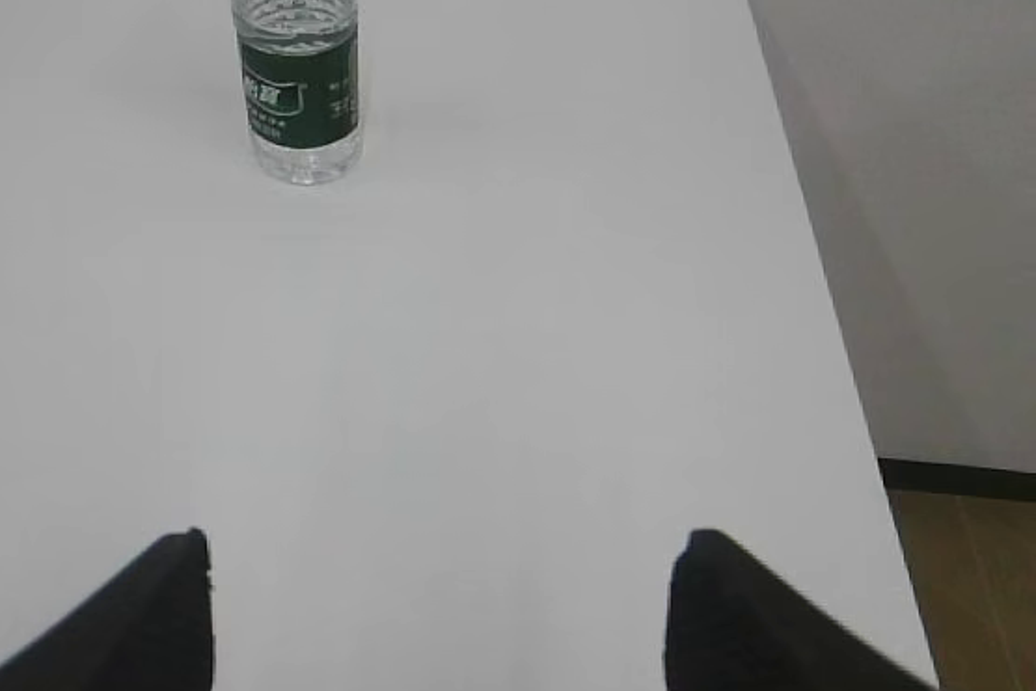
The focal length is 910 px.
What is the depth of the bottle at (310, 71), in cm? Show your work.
True size ≈ 5.6 cm
Edges: (241, 73), (358, 70)
Size in the image = sqrt((358 - 241)^2 + (73 - 70)^2) = 117 px
Depth = focal length * true size / size in the image = 910 * 5.6 / 117 = 43.6 cm
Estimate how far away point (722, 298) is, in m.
0.46
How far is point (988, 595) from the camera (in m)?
1.32
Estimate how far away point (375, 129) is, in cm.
52.2
